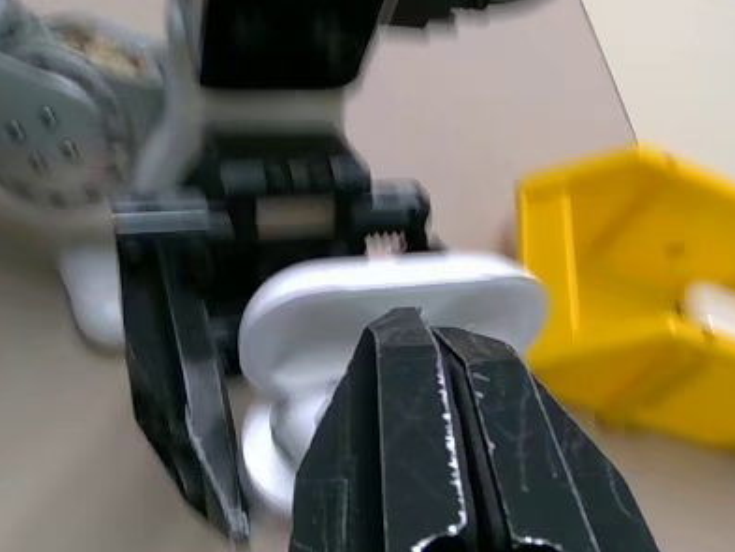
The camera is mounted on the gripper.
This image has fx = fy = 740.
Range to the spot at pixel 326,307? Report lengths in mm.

The camera is 120 mm from the spot at pixel 326,307.

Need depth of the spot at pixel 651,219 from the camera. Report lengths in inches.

That's 14.7 in.

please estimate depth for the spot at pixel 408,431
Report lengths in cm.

The spot at pixel 408,431 sits about 6.6 cm away.

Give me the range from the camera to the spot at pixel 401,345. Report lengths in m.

Estimated at 0.078 m.

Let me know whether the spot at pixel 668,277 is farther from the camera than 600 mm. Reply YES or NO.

NO

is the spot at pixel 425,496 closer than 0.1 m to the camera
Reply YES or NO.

YES

